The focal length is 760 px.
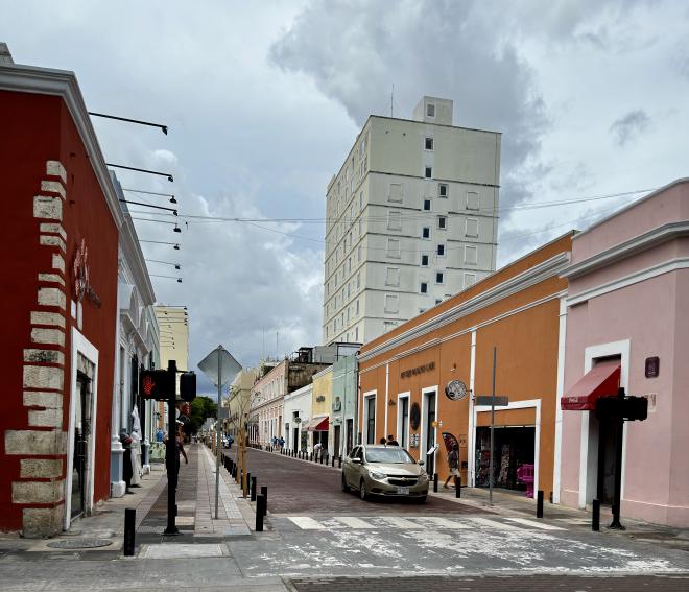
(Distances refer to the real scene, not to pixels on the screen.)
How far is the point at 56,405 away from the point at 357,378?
35509 millimetres

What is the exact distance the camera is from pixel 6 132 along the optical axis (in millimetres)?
11625

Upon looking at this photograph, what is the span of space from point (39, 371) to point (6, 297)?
123 cm

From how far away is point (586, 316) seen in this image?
19.2 metres

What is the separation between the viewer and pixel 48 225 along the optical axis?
38.0 feet

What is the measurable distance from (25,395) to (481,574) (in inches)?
274

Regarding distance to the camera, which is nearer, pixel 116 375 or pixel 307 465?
pixel 116 375

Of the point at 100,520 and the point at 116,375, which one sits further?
the point at 116,375

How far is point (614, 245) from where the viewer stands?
1752 centimetres

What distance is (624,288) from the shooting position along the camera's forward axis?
17.4 meters

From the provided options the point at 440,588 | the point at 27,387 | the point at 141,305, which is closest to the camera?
the point at 440,588

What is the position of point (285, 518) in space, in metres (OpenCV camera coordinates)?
(-1.18, 4.43, 15.16)

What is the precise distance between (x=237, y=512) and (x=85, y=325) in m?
5.11

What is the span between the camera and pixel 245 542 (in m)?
11.6

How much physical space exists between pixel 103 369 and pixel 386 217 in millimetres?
50603

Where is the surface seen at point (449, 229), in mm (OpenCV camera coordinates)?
(9315, -5932, 67500)

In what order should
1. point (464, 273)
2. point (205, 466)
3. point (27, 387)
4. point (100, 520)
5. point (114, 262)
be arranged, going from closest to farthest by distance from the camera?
1. point (27, 387)
2. point (100, 520)
3. point (114, 262)
4. point (205, 466)
5. point (464, 273)

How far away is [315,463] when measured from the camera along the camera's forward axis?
153ft

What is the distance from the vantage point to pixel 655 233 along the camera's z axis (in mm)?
15875

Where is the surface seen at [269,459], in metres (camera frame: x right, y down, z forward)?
(-4.75, 10.43, 48.38)

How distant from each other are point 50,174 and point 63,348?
105 inches

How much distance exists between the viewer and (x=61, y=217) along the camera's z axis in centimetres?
1168
